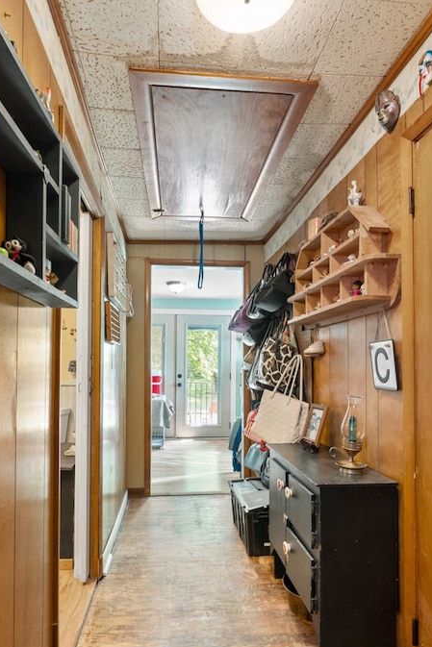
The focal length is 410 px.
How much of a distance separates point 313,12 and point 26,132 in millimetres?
1069

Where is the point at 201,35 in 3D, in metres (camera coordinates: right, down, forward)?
(-0.05, -1.04, 1.58)

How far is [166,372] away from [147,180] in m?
4.50

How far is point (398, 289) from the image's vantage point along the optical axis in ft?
5.52

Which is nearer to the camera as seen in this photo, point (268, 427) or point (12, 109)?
point (12, 109)

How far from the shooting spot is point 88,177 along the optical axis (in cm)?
210

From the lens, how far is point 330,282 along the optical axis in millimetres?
2063

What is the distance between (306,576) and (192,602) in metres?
0.73

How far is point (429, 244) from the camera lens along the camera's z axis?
151 centimetres

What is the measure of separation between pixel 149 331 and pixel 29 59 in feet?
9.40

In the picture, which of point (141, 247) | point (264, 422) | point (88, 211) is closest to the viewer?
point (88, 211)

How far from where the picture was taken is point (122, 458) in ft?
11.1

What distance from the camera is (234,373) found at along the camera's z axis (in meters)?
6.76

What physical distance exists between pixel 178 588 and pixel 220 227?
271 centimetres

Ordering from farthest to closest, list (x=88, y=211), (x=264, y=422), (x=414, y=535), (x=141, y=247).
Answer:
(x=141, y=247) → (x=264, y=422) → (x=88, y=211) → (x=414, y=535)

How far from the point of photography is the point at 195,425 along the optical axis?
6.78m

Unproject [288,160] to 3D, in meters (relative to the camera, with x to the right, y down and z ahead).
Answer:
(0.42, -0.94, 2.49)

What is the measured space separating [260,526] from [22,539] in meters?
1.80

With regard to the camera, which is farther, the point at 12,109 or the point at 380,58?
the point at 380,58

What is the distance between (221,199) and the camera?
116 inches

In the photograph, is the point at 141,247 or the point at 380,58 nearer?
the point at 380,58

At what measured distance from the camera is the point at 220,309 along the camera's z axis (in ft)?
22.8

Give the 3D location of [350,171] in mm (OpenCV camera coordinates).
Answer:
(685, -766, 2194)
